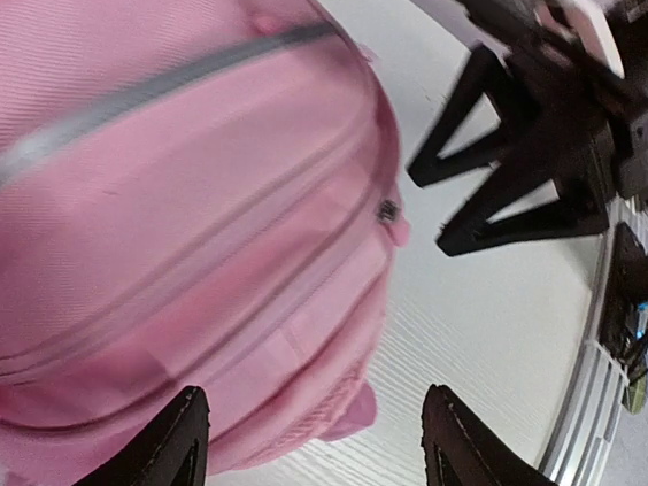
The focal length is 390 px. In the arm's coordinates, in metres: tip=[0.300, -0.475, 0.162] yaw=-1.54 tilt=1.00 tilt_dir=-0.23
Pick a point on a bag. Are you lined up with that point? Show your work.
Bag: at (247, 295)
Going straight down, the gripper lands at: (261, 400)
Error right in the image ≈ -0.013 m
Error up in the image ≈ 0.039 m
Image right, in the arm's axes = (cos(yaw), sin(yaw)) = (cos(-1.54), sin(-1.54)) = (0.031, -1.000)
Image up, in the arm's axes = (-sin(yaw), cos(yaw)) = (1.000, 0.031)
Move = error right × image right + error up × image up = -0.013 × (0.031, -1.000) + 0.039 × (1.000, 0.031) = (0.039, 0.014) m
Target = tip + move = (0.300, -0.475) + (0.039, 0.014) = (0.339, -0.461) m
Distance to move = √(0.039² + 0.014²) = 0.041 m
Lined up (within 0.02 m)? 0.041 ≥ 0.02, so no
